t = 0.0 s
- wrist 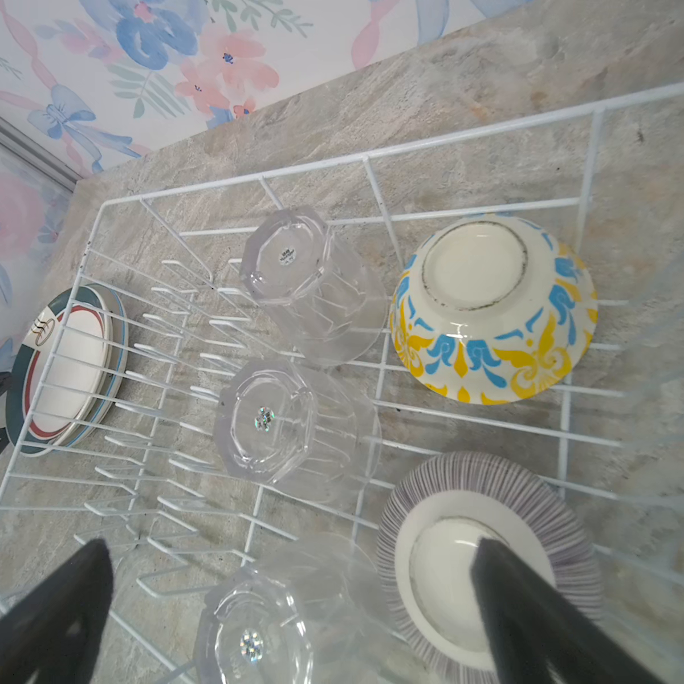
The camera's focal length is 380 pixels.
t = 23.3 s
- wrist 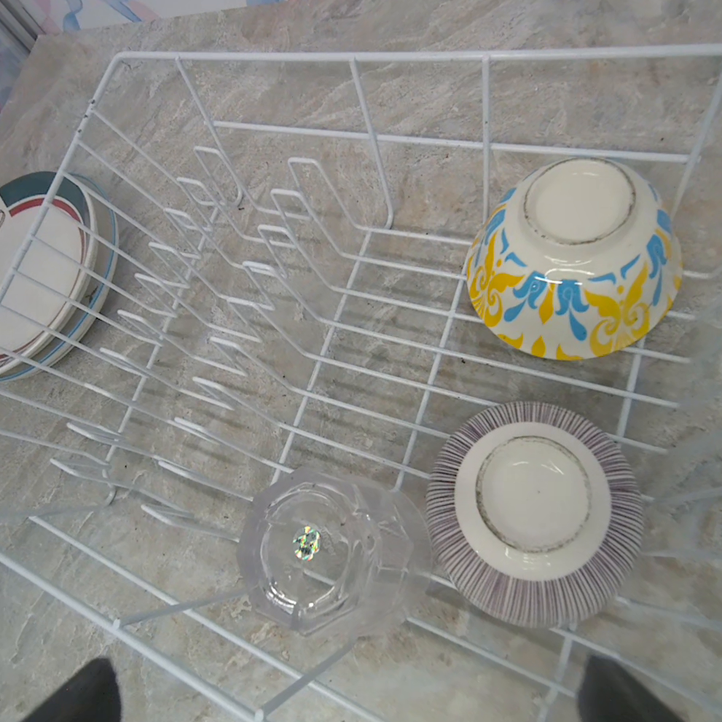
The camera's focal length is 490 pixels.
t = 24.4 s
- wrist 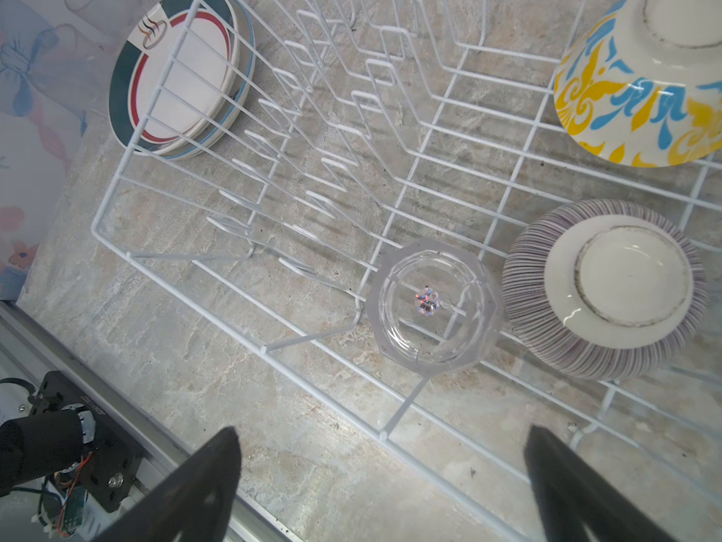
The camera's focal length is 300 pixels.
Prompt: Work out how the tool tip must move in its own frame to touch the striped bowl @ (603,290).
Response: 4.6 in right / 0.3 in up / 2.9 in forward

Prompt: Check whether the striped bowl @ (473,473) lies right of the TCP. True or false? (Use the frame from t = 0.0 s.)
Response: true

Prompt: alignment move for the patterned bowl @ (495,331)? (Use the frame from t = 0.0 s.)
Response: 4.3 in right / 0.0 in up

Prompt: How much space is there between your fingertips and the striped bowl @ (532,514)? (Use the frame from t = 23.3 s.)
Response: 5.8 in

